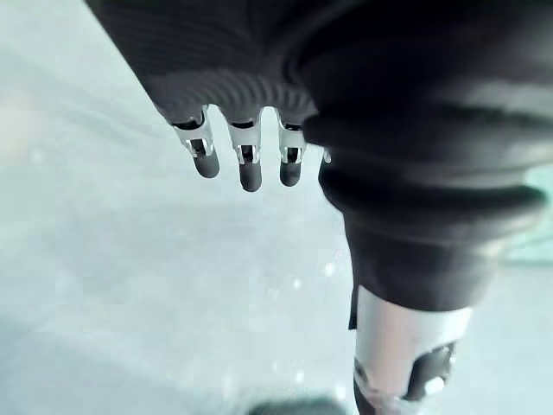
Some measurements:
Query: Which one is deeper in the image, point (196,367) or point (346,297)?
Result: I'd go with point (346,297).
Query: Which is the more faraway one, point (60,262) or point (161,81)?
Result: My answer is point (60,262).
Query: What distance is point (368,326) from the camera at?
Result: Maybe 8.3 cm.
